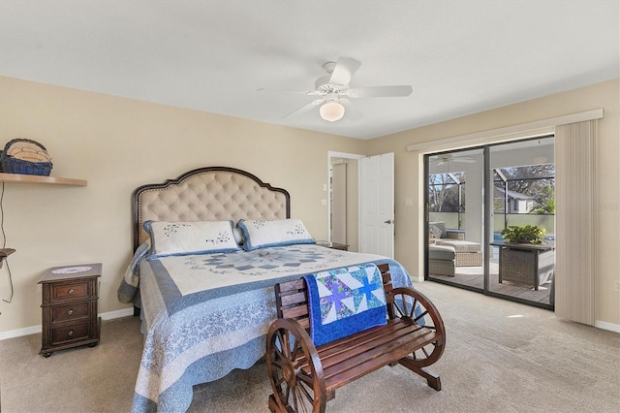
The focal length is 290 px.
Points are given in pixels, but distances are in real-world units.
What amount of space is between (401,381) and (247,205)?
2757mm

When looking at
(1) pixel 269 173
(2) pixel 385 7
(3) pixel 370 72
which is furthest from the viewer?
(1) pixel 269 173

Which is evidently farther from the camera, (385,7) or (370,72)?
(370,72)

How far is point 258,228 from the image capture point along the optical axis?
3.52 meters

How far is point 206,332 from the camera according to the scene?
1.64m

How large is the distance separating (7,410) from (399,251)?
463 centimetres

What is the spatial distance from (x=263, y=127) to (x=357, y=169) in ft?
6.71

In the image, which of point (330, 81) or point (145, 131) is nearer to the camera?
point (330, 81)

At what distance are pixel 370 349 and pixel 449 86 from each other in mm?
2653

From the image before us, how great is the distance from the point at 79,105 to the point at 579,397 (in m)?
4.83

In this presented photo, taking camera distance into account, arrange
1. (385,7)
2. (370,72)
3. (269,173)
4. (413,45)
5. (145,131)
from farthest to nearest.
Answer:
(269,173) → (145,131) → (370,72) → (413,45) → (385,7)

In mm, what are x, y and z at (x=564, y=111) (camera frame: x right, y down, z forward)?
(2720, -1021, 3129)

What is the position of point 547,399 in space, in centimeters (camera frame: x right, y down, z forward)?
(150, 122, 185)

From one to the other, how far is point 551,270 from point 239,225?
13.3ft

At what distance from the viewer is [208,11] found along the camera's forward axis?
1824mm

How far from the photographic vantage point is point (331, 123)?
4.29 meters

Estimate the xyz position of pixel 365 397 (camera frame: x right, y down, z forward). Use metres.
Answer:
(0.36, 1.23, 1.89)

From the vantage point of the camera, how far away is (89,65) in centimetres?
251

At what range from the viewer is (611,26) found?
1999mm

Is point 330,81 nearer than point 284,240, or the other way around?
point 330,81

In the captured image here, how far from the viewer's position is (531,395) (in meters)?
1.90

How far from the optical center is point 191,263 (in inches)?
101

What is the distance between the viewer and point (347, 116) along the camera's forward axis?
113 inches
